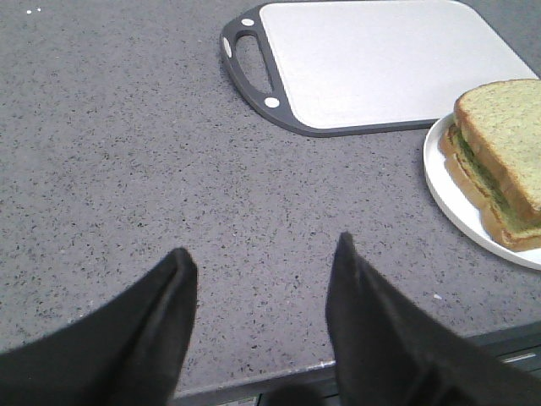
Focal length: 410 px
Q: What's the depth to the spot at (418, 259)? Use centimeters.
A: 32.8 cm
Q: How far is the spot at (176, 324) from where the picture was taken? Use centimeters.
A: 9.5 cm
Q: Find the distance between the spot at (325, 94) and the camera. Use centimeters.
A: 43.8 cm
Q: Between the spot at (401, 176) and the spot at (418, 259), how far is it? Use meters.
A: 0.086 m
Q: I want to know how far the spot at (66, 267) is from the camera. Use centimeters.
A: 30.1 cm
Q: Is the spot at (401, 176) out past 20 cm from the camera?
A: yes
